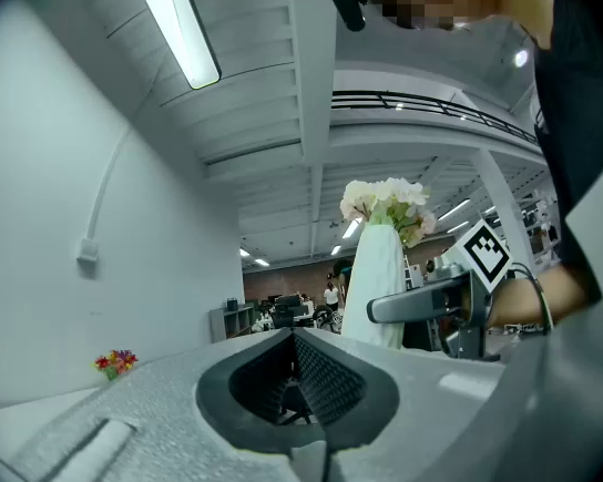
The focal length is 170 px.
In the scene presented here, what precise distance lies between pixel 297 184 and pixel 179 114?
183.1 centimetres

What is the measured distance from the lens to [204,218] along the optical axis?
1601 millimetres

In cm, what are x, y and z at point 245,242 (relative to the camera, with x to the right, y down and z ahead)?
(-134.0, 2.2, 387.9)

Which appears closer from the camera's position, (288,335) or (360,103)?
(288,335)

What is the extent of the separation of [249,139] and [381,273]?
189.8 centimetres

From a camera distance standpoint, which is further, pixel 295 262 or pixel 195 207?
pixel 295 262

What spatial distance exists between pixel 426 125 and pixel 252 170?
2256mm

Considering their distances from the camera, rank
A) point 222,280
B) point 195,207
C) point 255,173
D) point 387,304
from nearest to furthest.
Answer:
point 387,304, point 195,207, point 222,280, point 255,173

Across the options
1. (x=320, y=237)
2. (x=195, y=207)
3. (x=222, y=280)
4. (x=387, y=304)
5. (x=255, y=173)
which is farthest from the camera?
(x=320, y=237)

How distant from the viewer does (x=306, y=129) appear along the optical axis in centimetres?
135.0

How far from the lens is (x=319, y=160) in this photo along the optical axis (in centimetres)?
175.3

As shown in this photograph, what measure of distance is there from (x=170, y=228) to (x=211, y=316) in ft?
2.730

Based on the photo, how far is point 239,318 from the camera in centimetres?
168.5

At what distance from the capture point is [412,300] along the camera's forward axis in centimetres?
13.8

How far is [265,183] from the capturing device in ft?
7.799

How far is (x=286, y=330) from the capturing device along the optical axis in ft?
0.330

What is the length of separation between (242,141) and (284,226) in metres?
2.338

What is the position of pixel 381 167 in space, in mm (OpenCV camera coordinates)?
(1327, -1216, 2514)

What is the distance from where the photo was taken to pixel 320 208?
3456 millimetres

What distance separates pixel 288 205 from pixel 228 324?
2286 mm

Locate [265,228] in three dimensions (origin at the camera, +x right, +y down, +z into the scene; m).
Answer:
(-0.817, -0.280, 3.737)

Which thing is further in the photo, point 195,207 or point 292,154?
point 292,154

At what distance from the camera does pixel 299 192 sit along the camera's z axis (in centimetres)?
279.5
